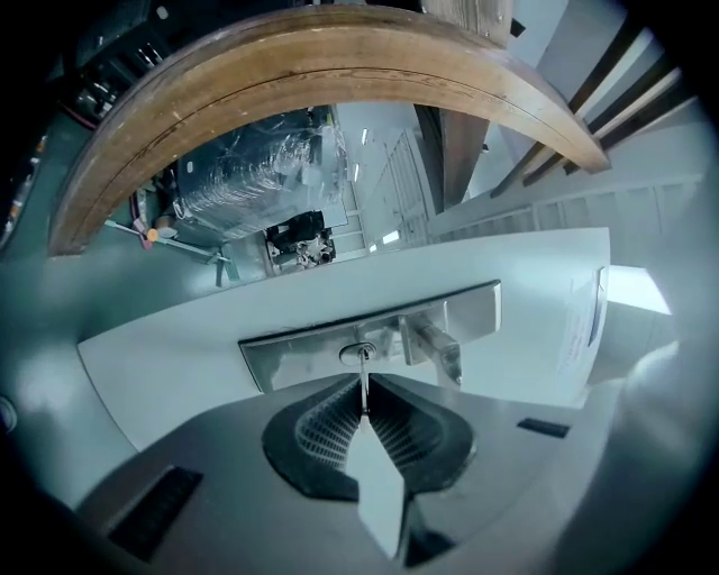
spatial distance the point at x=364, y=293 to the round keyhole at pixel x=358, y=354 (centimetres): 6.5
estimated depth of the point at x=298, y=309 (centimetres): 16.9
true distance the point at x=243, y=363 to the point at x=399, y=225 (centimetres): 383.7
